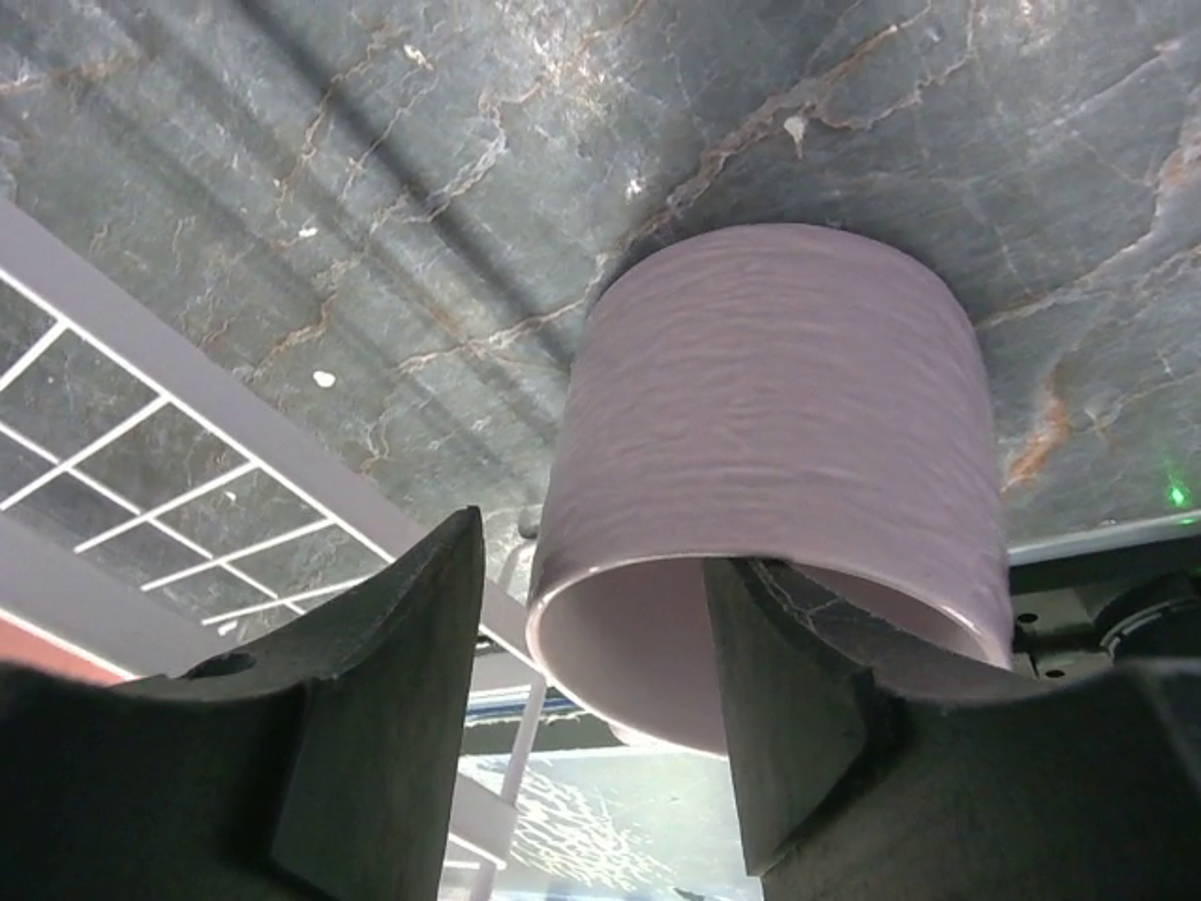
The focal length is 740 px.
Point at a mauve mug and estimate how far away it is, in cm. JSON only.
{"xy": [779, 423], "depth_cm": 13.0}
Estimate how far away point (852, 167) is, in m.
0.151
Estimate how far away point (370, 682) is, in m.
0.074
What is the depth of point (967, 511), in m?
0.133
